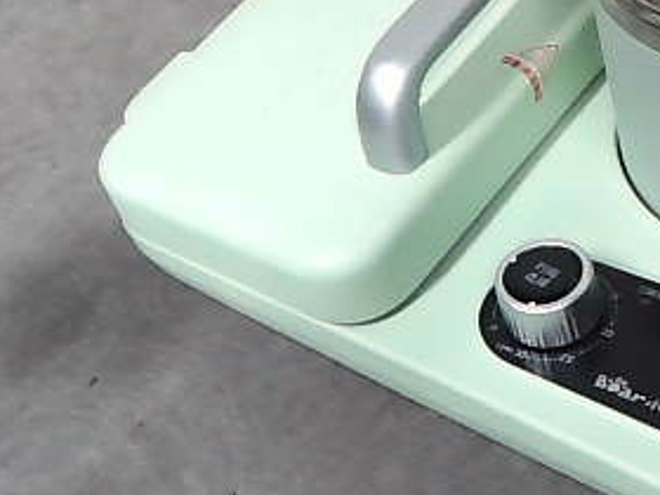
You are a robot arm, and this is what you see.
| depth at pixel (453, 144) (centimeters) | 39.5 |
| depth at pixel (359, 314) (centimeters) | 39.1 |
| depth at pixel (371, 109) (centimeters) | 38.4 |
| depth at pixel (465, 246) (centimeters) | 40.4 |
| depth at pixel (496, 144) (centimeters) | 40.5 |
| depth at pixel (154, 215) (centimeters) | 44.0 |
